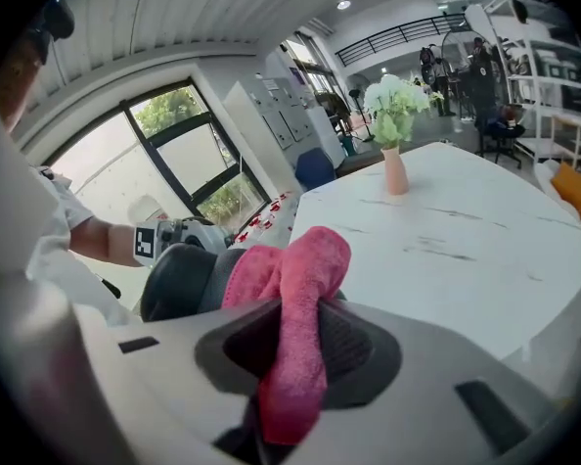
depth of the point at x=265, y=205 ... 2.2 metres
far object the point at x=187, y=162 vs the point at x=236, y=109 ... the point at x=187, y=162
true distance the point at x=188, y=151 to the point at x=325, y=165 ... 1.7 metres
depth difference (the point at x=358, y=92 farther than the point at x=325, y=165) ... 0.7 metres
